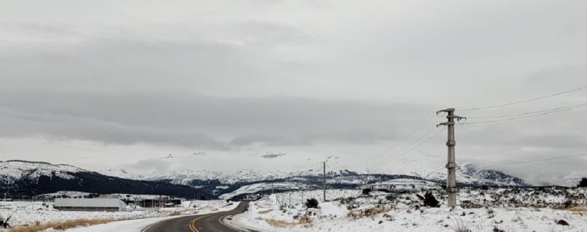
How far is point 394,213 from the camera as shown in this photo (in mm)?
35948

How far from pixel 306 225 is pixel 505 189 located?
45.8 meters

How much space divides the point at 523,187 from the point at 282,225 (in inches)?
1836

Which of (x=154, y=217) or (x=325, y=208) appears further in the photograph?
(x=154, y=217)

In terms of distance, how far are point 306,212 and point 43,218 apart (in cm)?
3977

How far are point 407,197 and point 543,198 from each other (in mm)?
19845

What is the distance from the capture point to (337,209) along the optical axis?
58.9 metres

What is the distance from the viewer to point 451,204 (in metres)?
34.8

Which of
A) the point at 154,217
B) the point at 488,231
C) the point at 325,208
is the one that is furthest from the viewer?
the point at 154,217

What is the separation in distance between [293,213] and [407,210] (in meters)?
31.9

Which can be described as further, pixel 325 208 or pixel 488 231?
pixel 325 208

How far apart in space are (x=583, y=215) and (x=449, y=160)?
11.9 m

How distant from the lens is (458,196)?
63.6m

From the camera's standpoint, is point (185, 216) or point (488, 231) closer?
point (488, 231)

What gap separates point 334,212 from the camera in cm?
5513

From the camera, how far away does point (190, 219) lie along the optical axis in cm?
6095

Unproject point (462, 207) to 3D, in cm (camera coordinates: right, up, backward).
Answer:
(1210, -659, -3650)

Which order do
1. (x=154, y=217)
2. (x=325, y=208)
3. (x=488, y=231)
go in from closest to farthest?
(x=488, y=231), (x=325, y=208), (x=154, y=217)

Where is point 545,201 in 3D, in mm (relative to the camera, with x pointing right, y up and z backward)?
(21700, -7501, -44181)

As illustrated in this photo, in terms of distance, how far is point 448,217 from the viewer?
2912 cm

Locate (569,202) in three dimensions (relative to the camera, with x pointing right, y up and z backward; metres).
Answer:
(21.16, -6.72, -39.34)

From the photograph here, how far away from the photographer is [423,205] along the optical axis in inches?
1636

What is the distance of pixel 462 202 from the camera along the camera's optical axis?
48.2 meters
